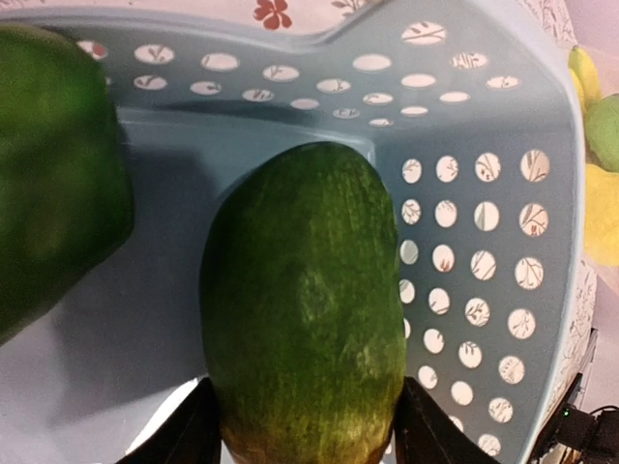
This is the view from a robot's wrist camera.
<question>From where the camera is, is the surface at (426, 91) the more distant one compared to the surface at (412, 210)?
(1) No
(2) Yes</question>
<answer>(1)</answer>
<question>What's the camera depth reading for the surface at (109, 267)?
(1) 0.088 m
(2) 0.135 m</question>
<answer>(1)</answer>
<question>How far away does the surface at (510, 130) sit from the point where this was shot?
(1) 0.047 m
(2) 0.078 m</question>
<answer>(2)</answer>
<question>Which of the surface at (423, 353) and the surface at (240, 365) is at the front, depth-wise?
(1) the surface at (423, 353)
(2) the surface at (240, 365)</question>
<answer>(2)</answer>
